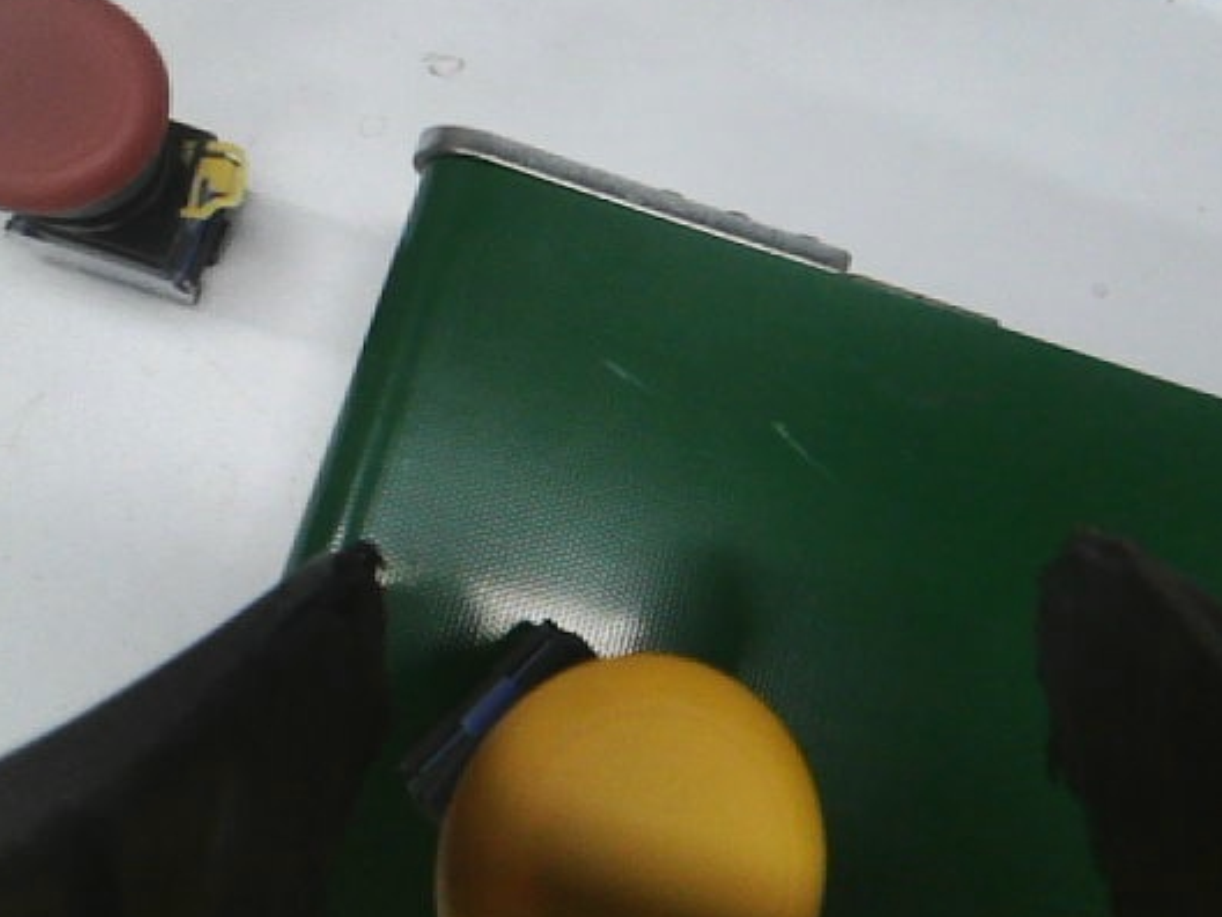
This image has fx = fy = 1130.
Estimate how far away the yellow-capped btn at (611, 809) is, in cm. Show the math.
Physical size ≈ 3.7 cm
Opposite edges: (450, 809), (820, 809)
Size in the image = 820 − 450 = 370 px
Depth = focal length × physical size / size in the image = 1130 × 3.7 / 370 = 11.3 cm
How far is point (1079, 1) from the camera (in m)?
0.328
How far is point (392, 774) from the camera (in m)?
0.174
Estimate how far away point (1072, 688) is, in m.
0.109
